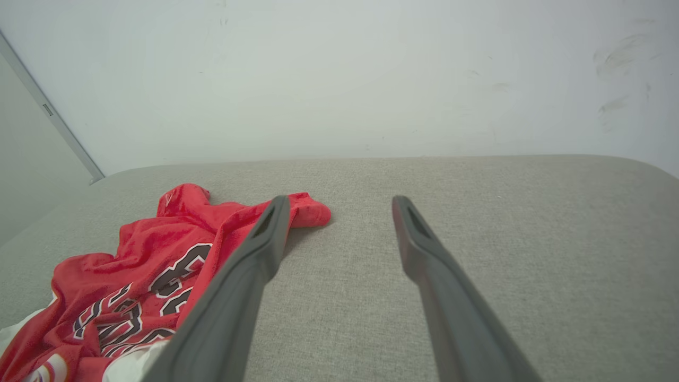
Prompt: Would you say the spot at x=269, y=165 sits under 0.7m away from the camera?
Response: yes

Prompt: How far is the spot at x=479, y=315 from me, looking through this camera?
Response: 0.062m

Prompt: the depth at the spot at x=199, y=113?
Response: 0.673m

